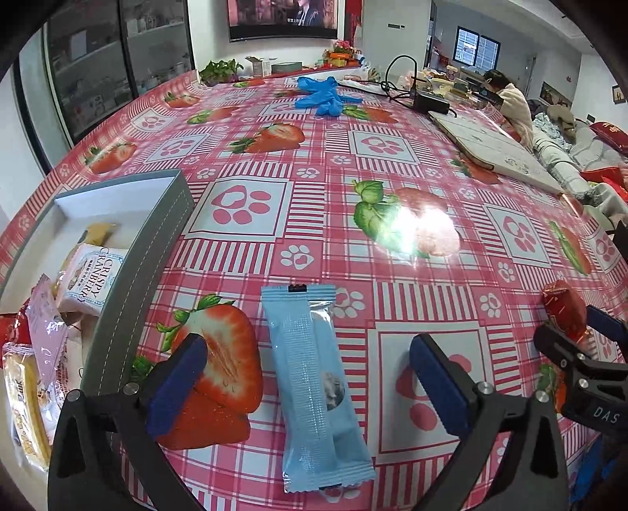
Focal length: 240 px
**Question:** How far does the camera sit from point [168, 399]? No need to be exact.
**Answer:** It's 6 cm away.

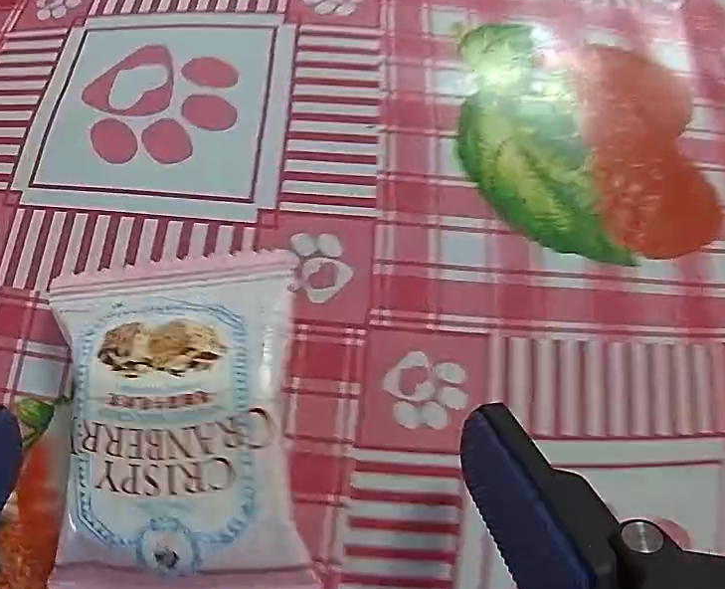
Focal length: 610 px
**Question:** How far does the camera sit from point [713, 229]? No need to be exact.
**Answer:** It's 16 cm away.

